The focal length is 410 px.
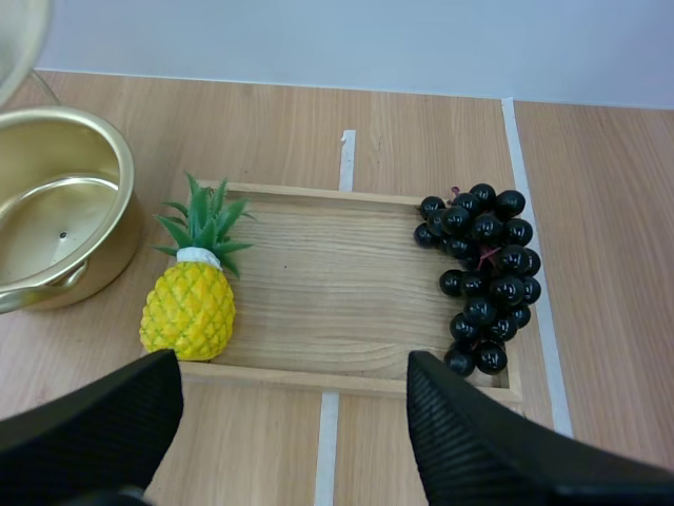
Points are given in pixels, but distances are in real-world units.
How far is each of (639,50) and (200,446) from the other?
0.500 meters

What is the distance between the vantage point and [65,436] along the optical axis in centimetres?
7.0

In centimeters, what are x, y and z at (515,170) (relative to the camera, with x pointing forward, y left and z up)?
(38.8, -16.7, 8.2)

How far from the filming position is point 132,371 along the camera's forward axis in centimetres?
9.5

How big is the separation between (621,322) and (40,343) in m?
0.452

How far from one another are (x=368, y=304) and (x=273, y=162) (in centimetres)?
16.7

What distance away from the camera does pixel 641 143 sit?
0.405 meters

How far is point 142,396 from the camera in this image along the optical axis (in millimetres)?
96

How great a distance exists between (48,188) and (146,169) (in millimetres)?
83

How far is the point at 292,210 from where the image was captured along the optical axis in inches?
13.96

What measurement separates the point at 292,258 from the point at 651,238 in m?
0.314

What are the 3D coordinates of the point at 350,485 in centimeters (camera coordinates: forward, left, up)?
(26.8, -0.6, -15.1)

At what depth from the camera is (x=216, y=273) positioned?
275 millimetres

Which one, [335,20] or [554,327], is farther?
[335,20]

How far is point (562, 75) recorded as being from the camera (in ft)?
1.317

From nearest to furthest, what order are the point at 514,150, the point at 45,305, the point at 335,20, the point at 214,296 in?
1. the point at 214,296
2. the point at 45,305
3. the point at 335,20
4. the point at 514,150

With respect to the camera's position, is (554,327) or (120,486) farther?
(554,327)

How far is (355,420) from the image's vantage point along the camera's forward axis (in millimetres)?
287

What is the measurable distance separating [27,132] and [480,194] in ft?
1.176

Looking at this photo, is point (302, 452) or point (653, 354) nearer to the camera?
point (302, 452)

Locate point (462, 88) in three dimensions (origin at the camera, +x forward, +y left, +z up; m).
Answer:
(0.423, -0.127, 0.175)

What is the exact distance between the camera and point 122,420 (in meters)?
0.087

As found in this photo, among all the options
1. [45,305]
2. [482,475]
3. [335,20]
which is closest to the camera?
[482,475]
